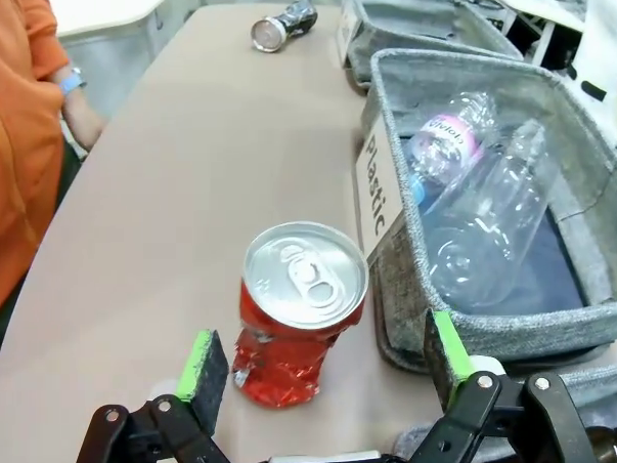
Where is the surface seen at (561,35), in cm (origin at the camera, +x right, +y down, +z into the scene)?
(132.2, -102.5, 142.4)

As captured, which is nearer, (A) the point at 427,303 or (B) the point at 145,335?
(A) the point at 427,303

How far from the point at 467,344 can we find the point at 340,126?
29.5 cm

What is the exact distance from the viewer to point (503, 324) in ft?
0.535

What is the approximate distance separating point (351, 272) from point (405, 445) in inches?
4.89

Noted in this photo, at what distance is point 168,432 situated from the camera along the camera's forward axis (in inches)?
3.25

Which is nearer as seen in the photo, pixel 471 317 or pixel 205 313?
pixel 471 317

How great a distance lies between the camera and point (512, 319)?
0.538ft

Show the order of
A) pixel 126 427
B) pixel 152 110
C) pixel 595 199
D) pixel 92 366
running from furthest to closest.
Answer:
pixel 152 110
pixel 595 199
pixel 92 366
pixel 126 427

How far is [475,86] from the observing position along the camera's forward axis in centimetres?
35.8

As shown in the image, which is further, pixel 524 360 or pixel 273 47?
pixel 273 47

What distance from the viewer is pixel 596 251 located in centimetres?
27.2

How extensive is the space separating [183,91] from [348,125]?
0.222 meters

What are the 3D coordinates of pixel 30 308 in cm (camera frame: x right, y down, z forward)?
(-23.7, 6.6, 24.9)

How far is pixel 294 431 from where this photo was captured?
212mm

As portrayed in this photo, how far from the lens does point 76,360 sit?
0.228 metres

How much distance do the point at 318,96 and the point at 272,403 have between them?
363mm

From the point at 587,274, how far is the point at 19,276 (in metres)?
0.587

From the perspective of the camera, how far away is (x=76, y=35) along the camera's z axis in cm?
69.7

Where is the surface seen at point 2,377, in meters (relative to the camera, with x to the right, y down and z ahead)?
(-0.245, 0.117, 0.207)

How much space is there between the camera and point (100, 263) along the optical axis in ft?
0.925

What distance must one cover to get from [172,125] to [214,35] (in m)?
0.269

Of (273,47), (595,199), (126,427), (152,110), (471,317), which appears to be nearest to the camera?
(126,427)
